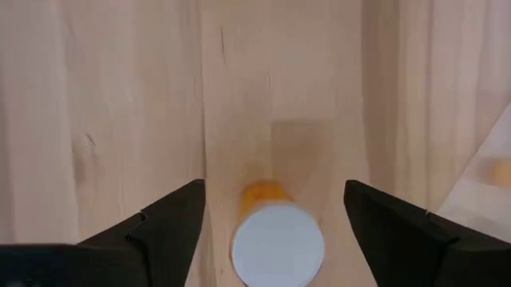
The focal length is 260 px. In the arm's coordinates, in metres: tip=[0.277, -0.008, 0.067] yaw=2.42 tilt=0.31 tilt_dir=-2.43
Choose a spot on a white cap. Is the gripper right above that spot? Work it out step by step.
White cap: pixel (277, 241)
Spot straight below the gripper: (265, 164)
Gap right in the image: about 0.000 m
Gap up in the image: about -0.028 m
Image right, in the arm's axes = (cos(yaw), sin(yaw)) = (cos(2.42), sin(2.42)) = (-0.751, 0.661)
Image up, in the arm's axes = (-sin(yaw), cos(yaw)) = (-0.661, -0.751)
Move = gap right * image right + gap up * image up = 0.000 * (-0.751, 0.661) + (-0.028) * (-0.661, -0.751) = (0.019, 0.021) m
Goal = tip + move = (0.277, -0.008) + (0.019, 0.021) = (0.296, 0.013) m
Distance to move = sqrt(0.019^2 + 0.021^2) = 0.028 m
Lined up (within 0.02 m)? 0.028 >= 0.02, so no
